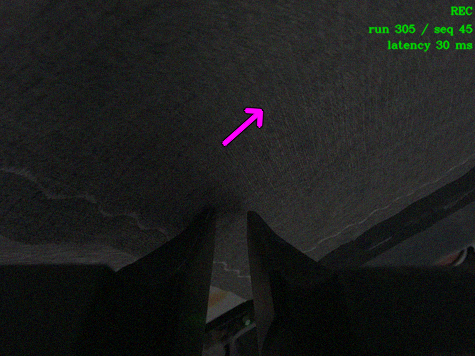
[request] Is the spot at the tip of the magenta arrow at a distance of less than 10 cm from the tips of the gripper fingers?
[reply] yep
